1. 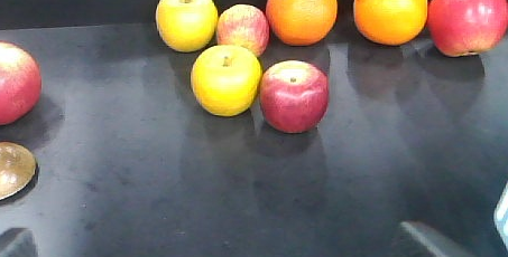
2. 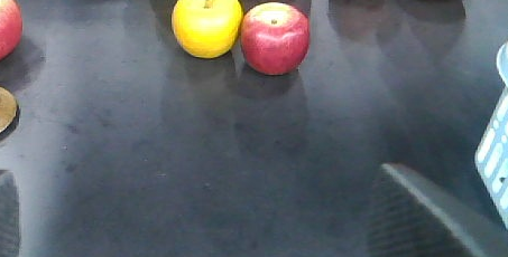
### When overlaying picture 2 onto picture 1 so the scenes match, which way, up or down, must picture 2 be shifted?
Down

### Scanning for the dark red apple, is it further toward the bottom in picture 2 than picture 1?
No

